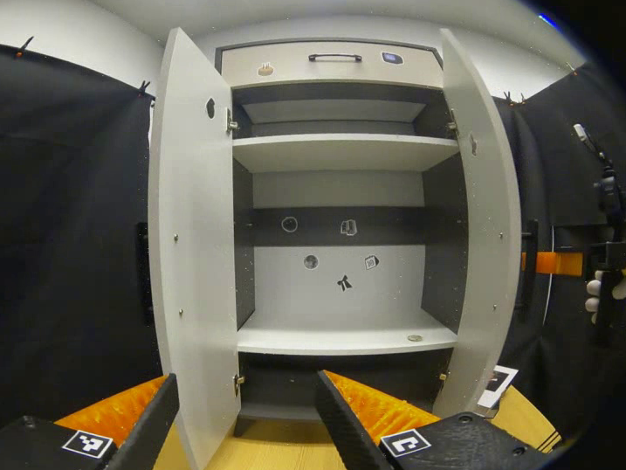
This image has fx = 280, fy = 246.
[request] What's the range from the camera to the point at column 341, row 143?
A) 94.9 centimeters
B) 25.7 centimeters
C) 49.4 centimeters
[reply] C)
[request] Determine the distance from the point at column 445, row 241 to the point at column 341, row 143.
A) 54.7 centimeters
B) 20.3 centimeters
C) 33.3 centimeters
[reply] C)
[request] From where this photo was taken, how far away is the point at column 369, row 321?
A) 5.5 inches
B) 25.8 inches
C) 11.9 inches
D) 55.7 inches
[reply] B)
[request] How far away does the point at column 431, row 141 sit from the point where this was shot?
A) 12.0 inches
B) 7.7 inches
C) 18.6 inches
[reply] C)
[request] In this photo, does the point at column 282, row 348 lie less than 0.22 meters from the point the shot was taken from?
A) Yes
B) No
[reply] B)
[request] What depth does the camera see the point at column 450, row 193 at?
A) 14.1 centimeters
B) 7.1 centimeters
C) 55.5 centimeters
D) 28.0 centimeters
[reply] C)
